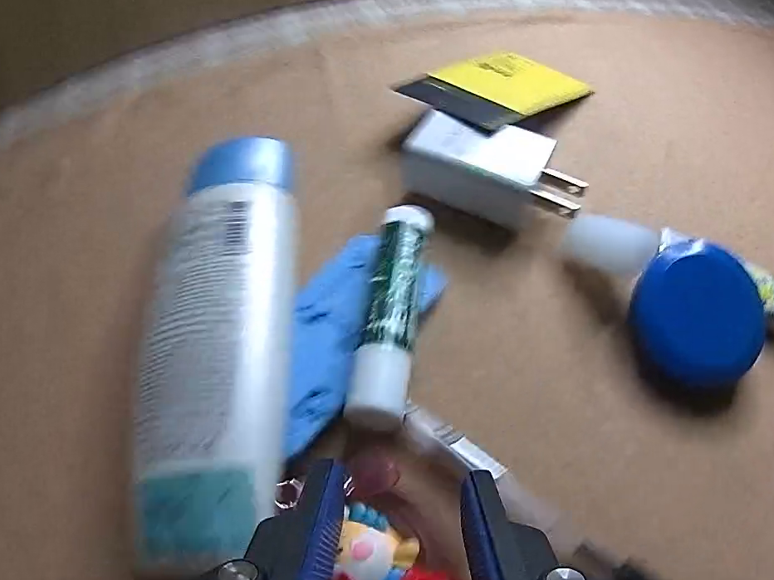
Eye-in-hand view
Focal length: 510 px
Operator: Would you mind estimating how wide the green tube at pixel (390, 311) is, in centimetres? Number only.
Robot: 1.6
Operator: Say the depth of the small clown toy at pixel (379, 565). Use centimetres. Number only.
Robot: 11.3
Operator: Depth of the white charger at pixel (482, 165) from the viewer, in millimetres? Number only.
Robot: 165
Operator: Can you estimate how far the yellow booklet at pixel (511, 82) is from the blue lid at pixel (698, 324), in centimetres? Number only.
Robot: 13.7
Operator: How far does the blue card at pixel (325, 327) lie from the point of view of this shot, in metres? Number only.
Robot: 0.158
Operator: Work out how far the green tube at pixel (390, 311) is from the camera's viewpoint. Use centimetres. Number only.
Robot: 14.7
